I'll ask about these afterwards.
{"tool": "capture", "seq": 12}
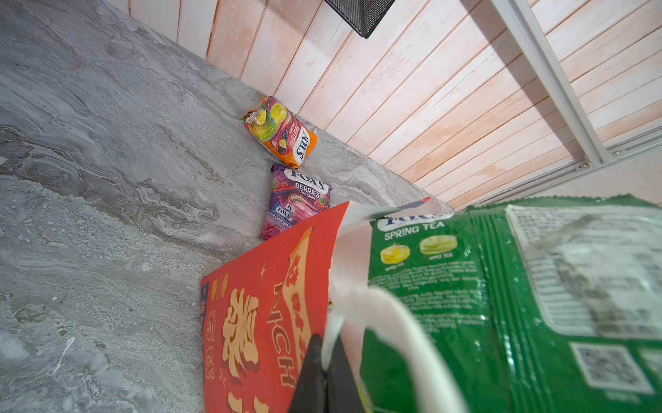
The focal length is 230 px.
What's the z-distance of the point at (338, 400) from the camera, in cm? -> Close to 6.2 cm.
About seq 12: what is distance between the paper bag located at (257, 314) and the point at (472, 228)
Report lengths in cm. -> ~13.7 cm
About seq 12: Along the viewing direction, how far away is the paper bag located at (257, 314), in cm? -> 15.8 cm from the camera.
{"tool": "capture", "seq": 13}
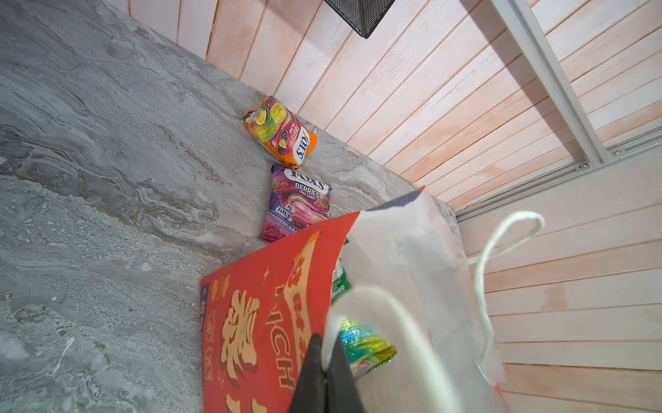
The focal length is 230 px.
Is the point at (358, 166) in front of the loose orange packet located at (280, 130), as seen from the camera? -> nope
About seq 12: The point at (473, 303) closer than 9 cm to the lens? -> yep
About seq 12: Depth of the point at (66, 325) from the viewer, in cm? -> Looks like 23.3 cm.
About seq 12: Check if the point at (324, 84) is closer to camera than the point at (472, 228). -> nope
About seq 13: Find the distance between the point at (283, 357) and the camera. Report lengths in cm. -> Looks like 10.3 cm.
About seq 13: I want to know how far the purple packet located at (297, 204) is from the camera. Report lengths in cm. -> The camera is 41.1 cm from the purple packet located at (297, 204).
